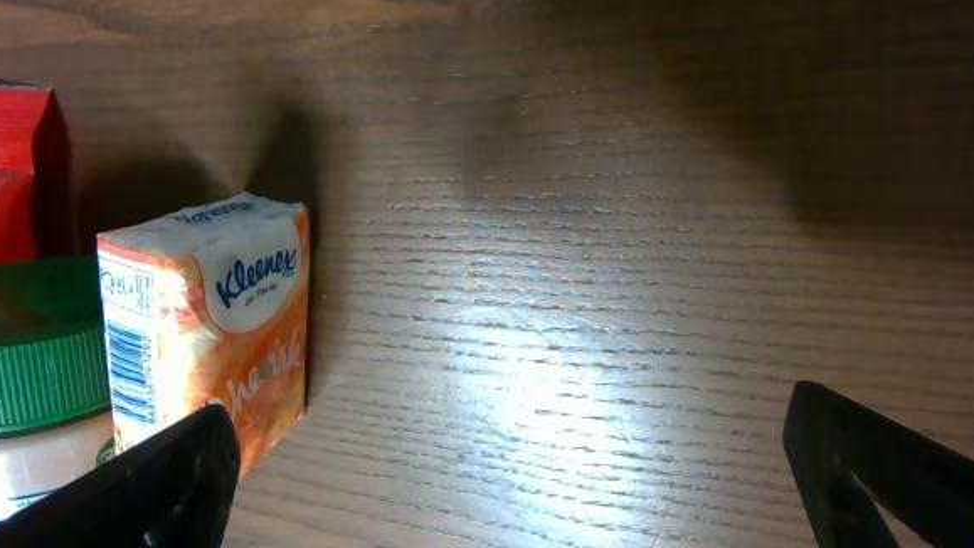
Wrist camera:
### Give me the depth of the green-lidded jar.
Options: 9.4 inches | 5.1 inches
5.1 inches

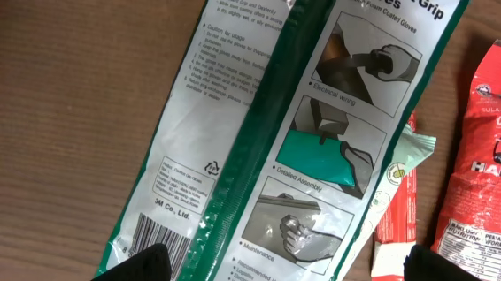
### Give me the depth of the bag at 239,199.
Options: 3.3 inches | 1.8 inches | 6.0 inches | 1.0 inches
6.0 inches

